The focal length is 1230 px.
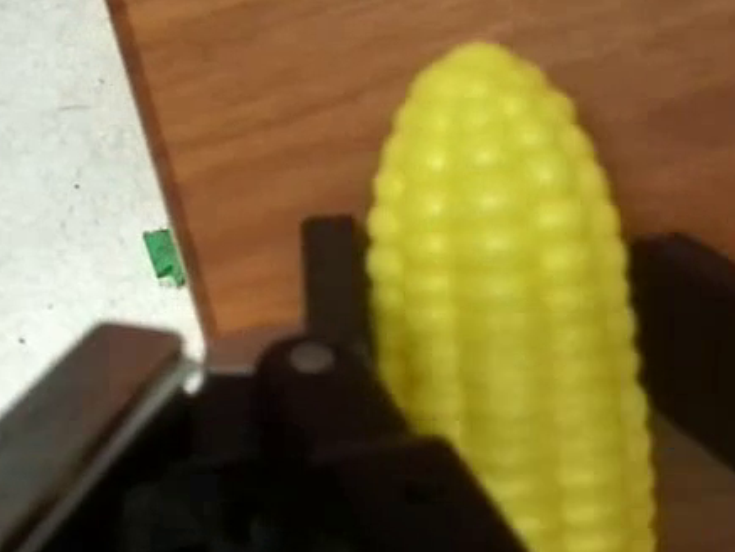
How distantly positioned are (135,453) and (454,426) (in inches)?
1.97

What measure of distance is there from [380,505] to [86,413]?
0.107 feet

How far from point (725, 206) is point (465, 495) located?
8.3 cm

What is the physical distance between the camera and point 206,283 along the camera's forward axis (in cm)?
18.3

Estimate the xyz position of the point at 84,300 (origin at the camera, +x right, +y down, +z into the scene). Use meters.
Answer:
(-0.234, 0.020, 1.012)

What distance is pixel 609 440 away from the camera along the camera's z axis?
153 mm

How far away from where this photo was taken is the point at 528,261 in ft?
0.495

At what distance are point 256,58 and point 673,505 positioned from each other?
0.085 metres

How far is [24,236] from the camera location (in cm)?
100.9

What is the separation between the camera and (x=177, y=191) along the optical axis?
0.182 m

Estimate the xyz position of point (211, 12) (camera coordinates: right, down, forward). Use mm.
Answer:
(-23, -38, 176)

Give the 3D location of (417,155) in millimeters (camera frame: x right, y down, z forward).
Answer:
(6, -15, 155)

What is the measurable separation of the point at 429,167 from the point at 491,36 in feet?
0.085

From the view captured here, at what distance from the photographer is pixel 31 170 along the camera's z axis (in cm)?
99.5

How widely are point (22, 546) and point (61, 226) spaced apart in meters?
0.934

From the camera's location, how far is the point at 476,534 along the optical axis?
0.094 meters

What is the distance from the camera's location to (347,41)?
0.173 metres

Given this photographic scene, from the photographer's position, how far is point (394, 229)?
156 mm
